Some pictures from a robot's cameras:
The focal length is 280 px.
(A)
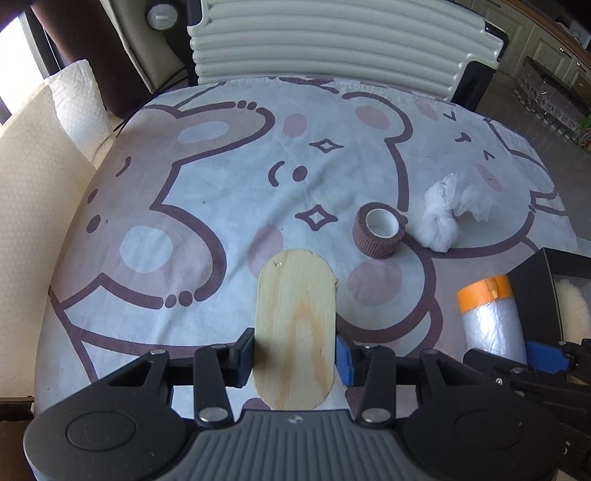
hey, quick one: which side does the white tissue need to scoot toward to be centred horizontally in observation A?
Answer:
left
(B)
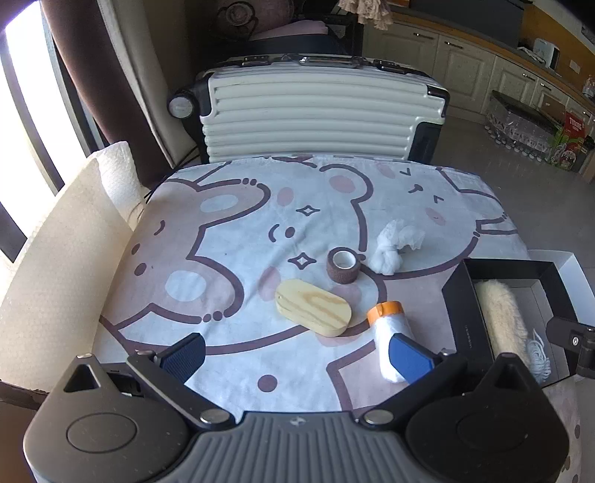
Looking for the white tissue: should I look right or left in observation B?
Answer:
right
